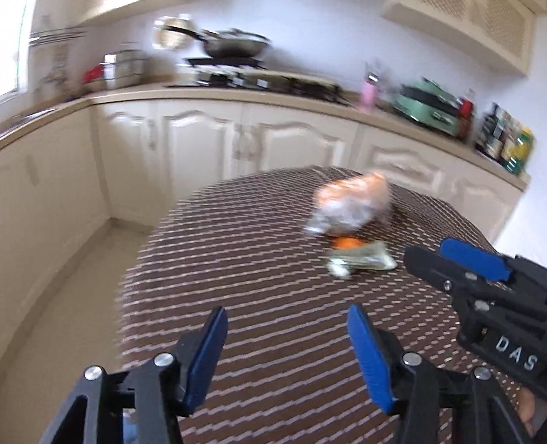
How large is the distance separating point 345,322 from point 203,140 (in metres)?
0.91

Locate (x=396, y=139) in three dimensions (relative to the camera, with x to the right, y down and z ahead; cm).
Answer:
(42.6, -29.9, 79.1)

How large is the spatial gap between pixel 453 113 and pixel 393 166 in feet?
1.23

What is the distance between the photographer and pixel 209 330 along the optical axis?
0.10 m

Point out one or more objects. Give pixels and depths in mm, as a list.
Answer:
- brown striped cloth (275, 300): 219 mm
- small orange scrap (349, 242): 286 mm
- flat greenish wrapper (360, 261): 261 mm

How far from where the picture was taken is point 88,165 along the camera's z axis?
1012 millimetres

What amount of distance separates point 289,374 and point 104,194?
142.9 centimetres

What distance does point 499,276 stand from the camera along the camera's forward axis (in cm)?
12.1

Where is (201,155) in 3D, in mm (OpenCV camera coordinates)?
(-292, -274, 980)

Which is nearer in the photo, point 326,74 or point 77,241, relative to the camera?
point 77,241

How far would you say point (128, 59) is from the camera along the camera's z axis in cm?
106.5

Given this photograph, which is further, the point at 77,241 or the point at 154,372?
the point at 77,241

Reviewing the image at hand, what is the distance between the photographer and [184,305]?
20.2cm

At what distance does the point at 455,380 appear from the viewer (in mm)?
58

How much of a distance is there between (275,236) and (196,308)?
0.422 feet

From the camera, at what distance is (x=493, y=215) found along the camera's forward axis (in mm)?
819

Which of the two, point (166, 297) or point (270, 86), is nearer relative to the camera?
point (166, 297)

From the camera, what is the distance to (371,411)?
5.35 inches
